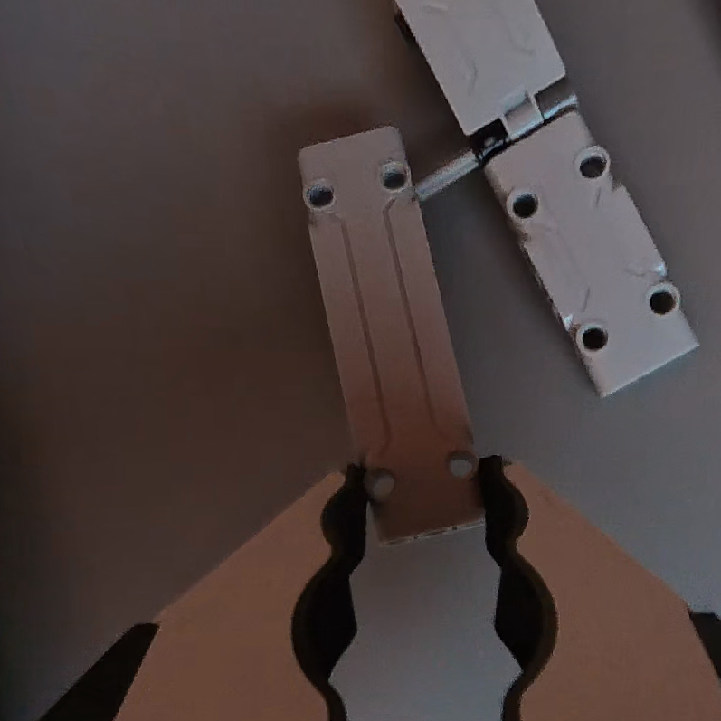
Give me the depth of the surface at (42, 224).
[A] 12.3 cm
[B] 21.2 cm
[B] 21.2 cm
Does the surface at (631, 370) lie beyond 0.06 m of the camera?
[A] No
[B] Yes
[B] Yes
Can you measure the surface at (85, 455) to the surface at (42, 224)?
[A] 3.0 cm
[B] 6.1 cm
[B] 6.1 cm
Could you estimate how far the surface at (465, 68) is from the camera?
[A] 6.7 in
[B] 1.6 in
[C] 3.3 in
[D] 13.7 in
[A] 6.7 in
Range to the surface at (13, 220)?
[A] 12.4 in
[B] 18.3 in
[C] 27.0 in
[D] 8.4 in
[D] 8.4 in
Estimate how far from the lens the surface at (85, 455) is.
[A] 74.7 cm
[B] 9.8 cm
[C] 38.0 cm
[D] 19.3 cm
[D] 19.3 cm
